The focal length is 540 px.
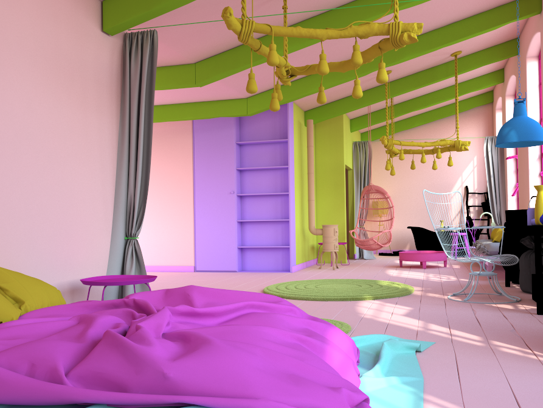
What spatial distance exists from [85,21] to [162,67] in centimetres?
230

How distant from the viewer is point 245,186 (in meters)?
9.95

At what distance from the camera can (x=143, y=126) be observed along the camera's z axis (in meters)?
5.19

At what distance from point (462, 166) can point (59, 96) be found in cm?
1151

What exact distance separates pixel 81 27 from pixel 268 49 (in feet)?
5.33

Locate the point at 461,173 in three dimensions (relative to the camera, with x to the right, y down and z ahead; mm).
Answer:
(4897, -777, 13817)

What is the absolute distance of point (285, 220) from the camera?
972 centimetres

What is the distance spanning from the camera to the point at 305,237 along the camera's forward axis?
10.5 meters

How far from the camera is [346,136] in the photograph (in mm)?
11879

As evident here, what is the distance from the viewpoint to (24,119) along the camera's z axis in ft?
13.3

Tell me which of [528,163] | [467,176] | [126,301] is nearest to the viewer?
[126,301]

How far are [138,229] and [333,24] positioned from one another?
3.36 meters

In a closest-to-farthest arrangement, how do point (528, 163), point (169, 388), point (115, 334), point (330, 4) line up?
point (169, 388) → point (115, 334) → point (330, 4) → point (528, 163)

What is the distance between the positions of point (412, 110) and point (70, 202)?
9.21m

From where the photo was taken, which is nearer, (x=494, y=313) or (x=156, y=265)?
(x=494, y=313)

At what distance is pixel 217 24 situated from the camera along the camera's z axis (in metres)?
6.06

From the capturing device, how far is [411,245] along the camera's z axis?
1412 cm

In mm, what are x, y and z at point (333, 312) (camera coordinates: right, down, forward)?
(603, 1049, 5209)

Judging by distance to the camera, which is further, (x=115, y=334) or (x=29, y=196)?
(x=29, y=196)

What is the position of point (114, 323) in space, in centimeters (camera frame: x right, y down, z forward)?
(-77, 58, 265)

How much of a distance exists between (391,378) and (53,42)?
11.8ft

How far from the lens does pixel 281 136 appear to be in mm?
9781

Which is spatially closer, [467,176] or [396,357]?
[396,357]
